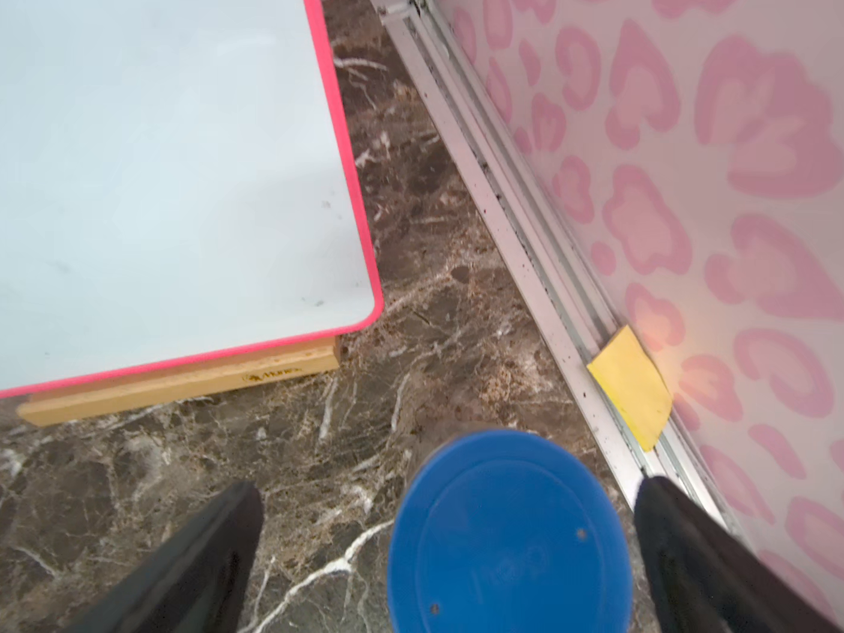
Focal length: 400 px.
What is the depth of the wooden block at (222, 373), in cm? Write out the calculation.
True span ≈ 19.2 cm
Endpoints: (18, 413), (337, 352)
Apparent span = √((337 - 18)² + (413 - 352)²) = 325 px
Depth = focal length · true span / apparent span = 400 · 19.2 / 325 = 23.6 cm
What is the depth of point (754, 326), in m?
0.265
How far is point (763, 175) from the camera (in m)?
0.223
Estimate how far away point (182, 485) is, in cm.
29.2
